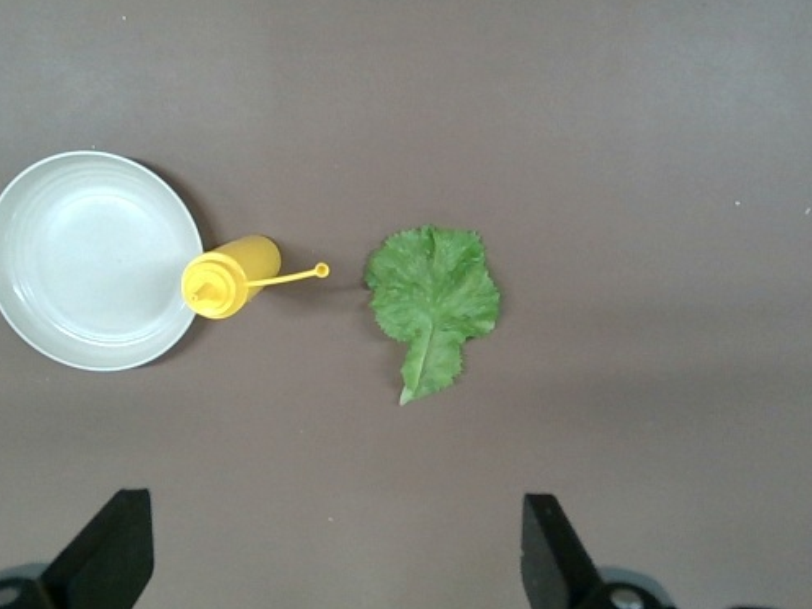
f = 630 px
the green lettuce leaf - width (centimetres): 11.0
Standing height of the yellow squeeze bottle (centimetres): 16.0
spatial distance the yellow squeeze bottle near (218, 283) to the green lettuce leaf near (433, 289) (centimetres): 21.1
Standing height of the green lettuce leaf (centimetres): 2.1
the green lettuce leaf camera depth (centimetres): 57.1
